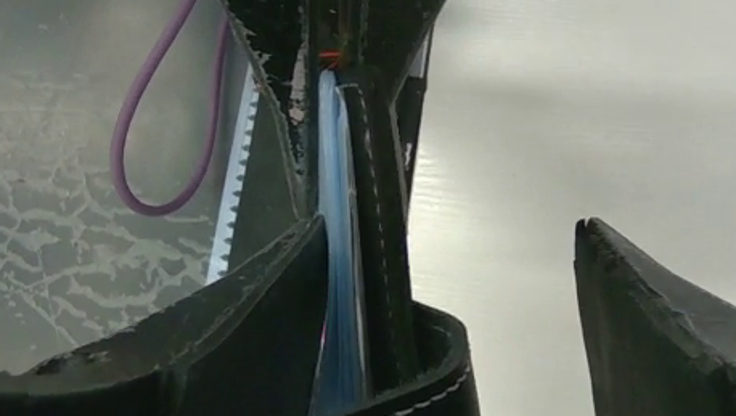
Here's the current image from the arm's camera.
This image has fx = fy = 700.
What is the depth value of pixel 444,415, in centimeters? 10 centimeters.
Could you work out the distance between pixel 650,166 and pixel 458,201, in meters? 0.13 meters.
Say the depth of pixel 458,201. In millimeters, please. 456 millimeters.
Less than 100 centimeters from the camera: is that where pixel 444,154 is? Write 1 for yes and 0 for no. 1
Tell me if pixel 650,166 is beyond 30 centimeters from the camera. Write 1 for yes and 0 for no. 1
